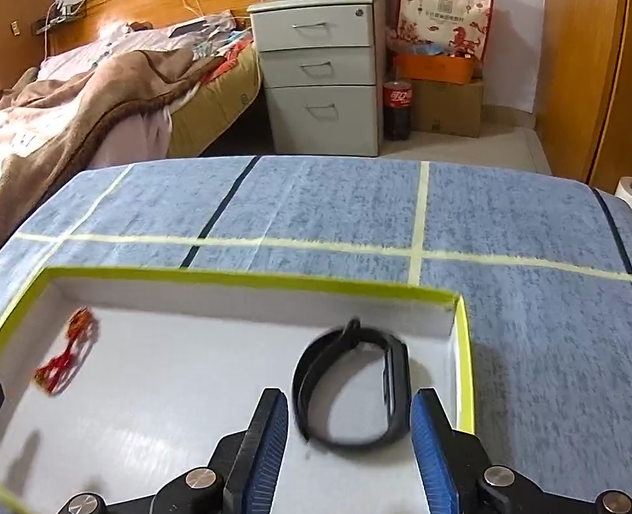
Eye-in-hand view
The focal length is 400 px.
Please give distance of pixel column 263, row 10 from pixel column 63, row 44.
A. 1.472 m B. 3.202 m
A
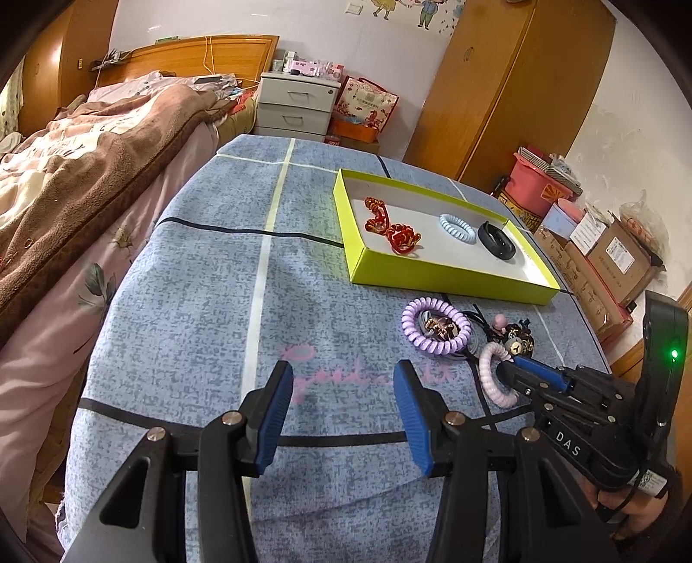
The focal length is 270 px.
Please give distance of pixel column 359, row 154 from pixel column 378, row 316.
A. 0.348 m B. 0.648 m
A
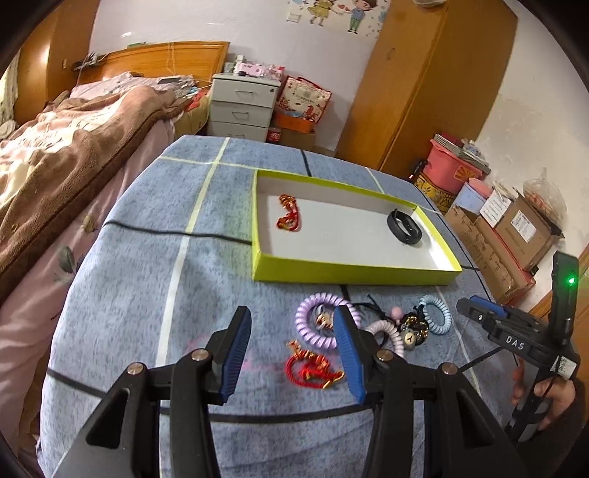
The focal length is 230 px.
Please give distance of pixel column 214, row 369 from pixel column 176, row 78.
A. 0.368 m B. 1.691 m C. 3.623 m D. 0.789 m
B
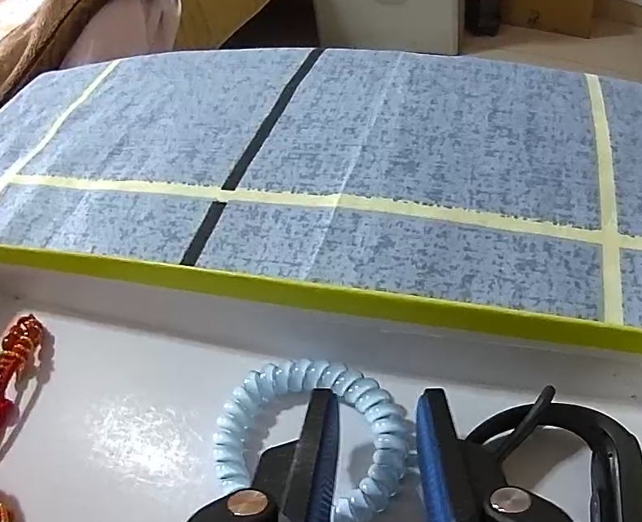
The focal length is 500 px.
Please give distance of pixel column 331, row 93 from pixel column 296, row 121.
0.027 m
